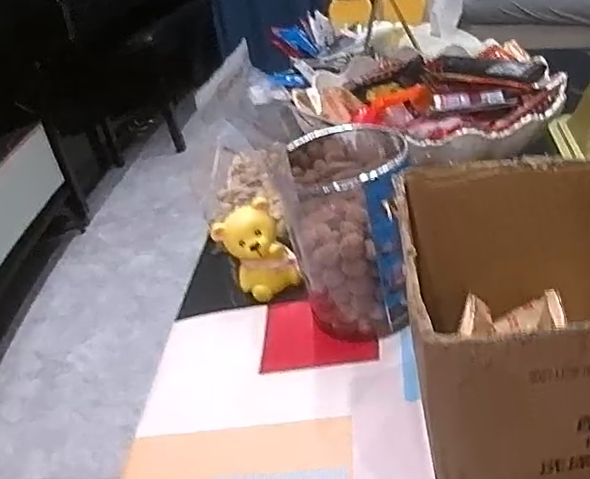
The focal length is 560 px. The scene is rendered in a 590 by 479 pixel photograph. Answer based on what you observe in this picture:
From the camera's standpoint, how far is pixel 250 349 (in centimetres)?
45.1

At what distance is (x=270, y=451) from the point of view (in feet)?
1.179

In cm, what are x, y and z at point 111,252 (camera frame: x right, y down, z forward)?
(-53.3, 1.8, 155.5)

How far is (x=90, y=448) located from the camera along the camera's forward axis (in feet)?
3.154

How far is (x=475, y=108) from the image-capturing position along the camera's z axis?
0.480 meters

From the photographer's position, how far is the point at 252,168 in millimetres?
528

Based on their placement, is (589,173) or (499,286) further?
(499,286)

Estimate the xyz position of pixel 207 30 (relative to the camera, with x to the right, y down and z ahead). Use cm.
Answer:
(-44.9, -97.8, 247.1)

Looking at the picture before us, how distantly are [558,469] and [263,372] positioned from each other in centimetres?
24.4

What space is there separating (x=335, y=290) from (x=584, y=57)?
80.8 centimetres

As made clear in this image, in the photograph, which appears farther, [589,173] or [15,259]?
[15,259]

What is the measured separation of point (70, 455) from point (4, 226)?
67.4 cm

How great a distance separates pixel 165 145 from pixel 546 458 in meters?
2.118

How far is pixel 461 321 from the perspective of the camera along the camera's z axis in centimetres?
36.2

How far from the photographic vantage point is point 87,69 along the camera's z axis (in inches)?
68.14

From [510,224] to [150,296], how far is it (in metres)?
1.105

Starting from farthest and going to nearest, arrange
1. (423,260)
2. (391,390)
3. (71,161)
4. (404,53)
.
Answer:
(71,161), (404,53), (391,390), (423,260)

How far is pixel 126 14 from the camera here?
5.917ft

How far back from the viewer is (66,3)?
4.638ft

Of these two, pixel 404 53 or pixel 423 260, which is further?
pixel 404 53

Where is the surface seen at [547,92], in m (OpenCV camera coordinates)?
(0.234, -0.153, 0.492)

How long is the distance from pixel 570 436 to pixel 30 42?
169.7 cm

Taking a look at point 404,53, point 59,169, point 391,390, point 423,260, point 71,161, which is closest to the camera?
point 423,260
